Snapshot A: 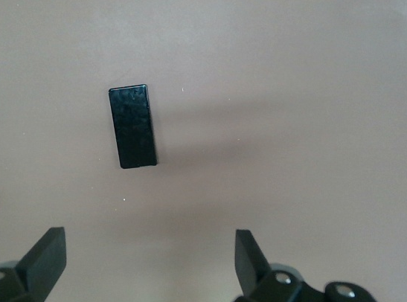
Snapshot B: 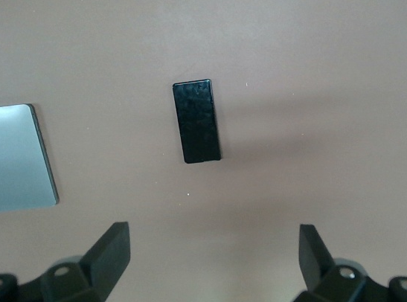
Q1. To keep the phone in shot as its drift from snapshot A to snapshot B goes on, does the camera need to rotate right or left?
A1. Right

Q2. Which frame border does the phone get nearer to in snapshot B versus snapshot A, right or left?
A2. Right

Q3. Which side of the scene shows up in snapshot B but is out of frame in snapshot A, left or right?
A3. Left

